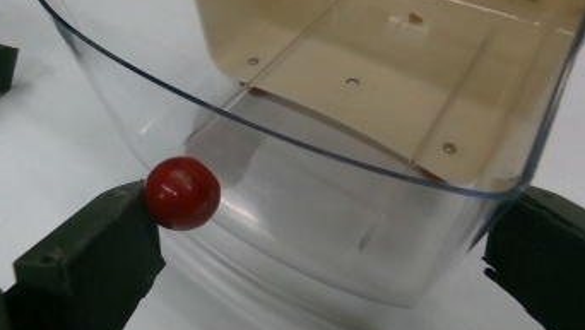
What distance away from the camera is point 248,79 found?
189 mm

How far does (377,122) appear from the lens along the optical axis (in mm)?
168

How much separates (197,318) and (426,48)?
0.555ft

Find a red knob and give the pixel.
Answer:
(182, 192)

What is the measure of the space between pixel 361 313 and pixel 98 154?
134 millimetres

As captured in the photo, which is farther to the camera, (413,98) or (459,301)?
(413,98)

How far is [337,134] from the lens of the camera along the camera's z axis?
0.556 feet

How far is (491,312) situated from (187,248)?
0.109 meters

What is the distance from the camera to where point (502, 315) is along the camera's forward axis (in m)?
0.122

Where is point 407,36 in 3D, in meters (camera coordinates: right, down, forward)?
(0.063, -0.070, 0.203)

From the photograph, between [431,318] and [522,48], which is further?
[522,48]

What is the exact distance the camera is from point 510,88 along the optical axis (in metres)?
0.176

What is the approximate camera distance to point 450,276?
0.130 metres

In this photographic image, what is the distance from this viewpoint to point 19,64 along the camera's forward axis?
0.214m

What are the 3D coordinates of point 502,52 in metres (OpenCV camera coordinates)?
(0.108, -0.058, 0.192)

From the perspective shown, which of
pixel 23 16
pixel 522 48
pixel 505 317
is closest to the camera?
pixel 505 317

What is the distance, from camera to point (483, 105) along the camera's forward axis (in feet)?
0.558

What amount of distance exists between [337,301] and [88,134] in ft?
0.458
